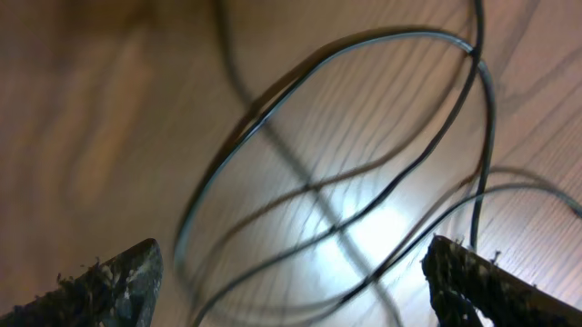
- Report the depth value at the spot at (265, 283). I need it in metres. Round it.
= 0.22
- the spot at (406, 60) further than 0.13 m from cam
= Yes.
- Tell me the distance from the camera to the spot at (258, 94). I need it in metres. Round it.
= 0.18
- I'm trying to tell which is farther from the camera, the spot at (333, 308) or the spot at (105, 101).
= spot at (333, 308)
